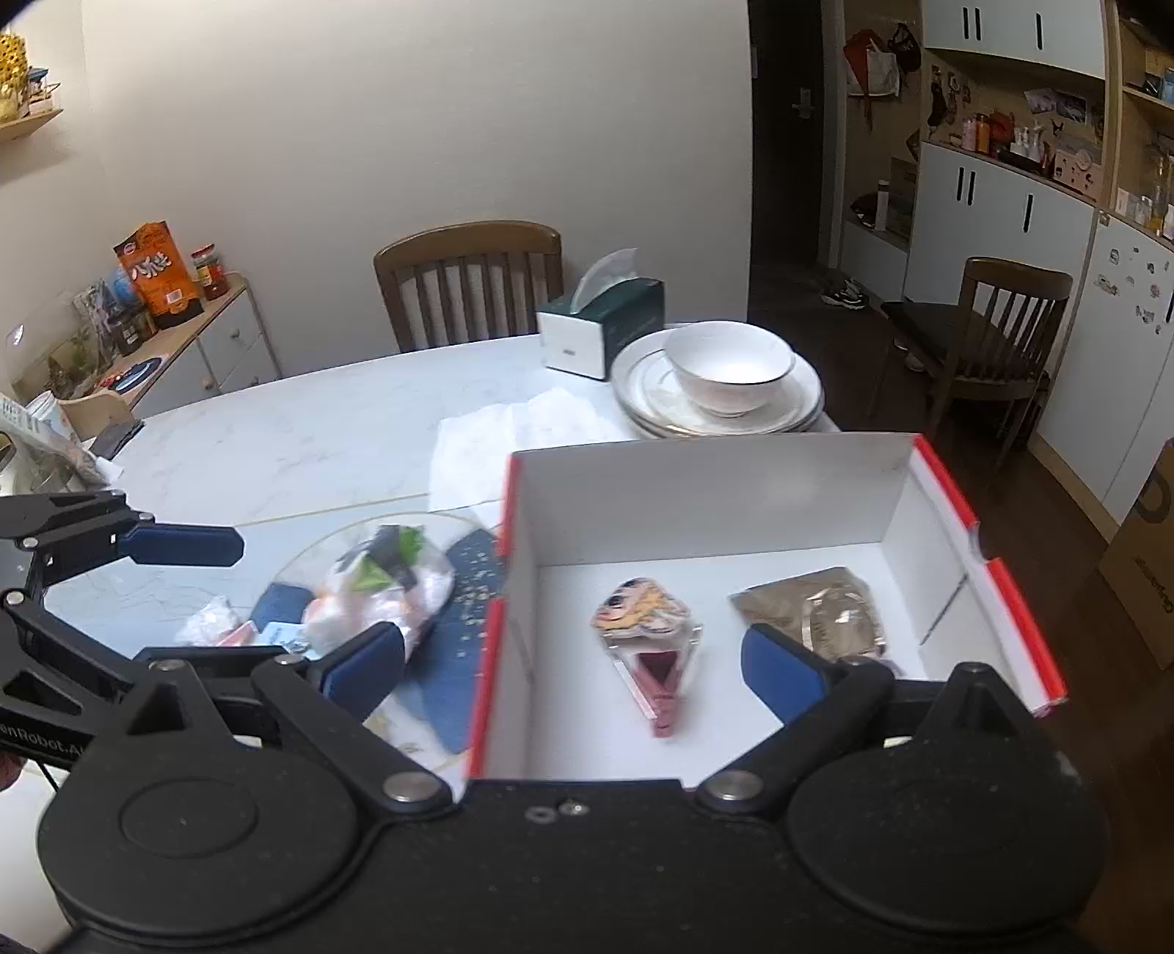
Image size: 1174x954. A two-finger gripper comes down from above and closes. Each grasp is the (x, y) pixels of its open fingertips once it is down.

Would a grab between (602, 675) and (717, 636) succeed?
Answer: Yes

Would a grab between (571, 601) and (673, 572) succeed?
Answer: No

